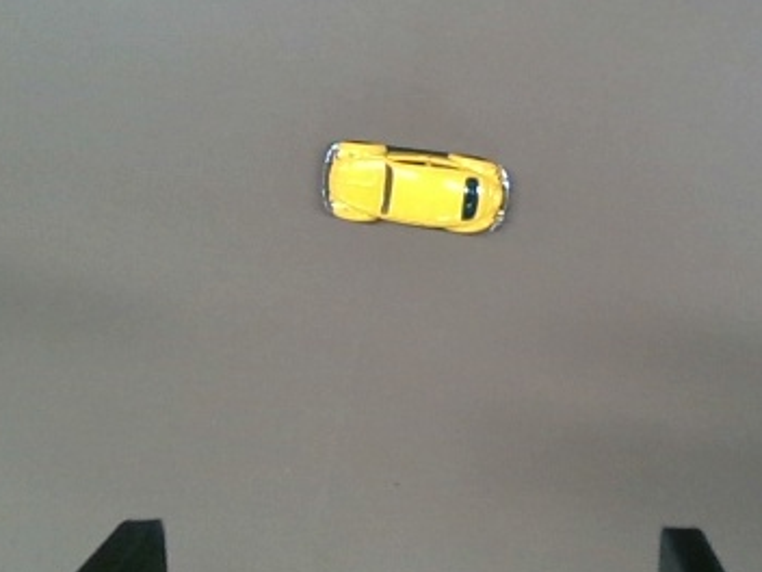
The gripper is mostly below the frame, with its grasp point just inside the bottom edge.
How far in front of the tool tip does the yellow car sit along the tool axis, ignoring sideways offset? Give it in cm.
About 34.1 centimetres
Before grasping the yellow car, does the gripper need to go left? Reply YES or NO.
YES
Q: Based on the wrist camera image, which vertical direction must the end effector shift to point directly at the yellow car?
Up
